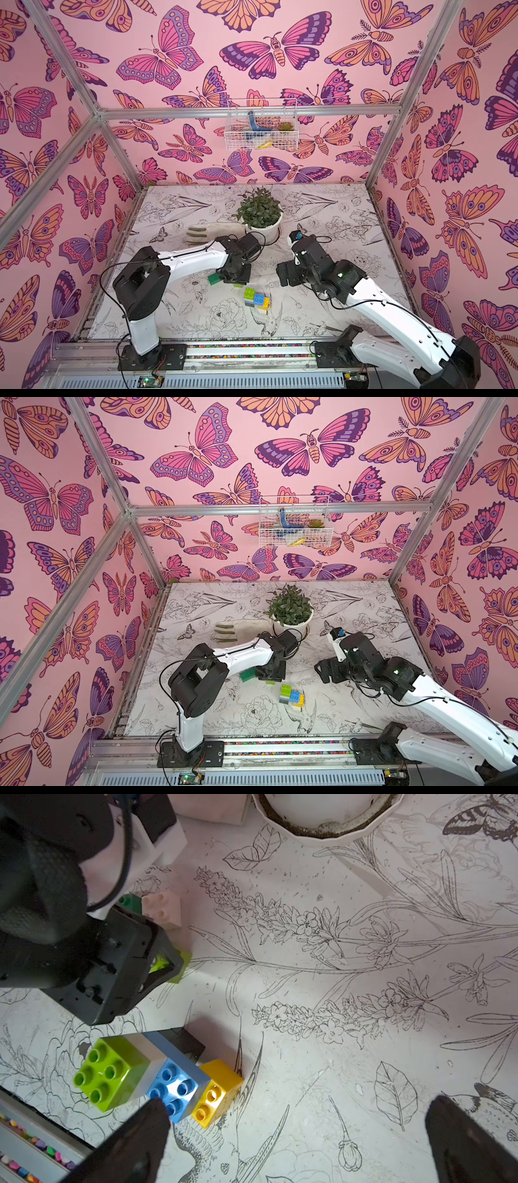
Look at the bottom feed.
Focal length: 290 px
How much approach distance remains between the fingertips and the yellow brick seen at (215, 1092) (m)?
0.092
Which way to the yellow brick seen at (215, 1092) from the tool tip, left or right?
left
